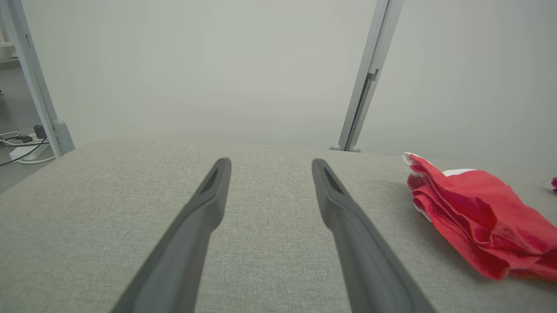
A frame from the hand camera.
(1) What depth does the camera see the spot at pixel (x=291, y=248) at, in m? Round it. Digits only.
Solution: 0.22
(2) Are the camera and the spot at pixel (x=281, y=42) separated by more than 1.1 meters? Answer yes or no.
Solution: No
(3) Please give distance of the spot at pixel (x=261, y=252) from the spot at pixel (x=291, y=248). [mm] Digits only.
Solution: 32
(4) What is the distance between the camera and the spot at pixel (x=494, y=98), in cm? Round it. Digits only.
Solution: 67
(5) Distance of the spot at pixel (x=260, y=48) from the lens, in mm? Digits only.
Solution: 612
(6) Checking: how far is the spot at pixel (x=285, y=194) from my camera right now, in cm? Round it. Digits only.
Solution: 29
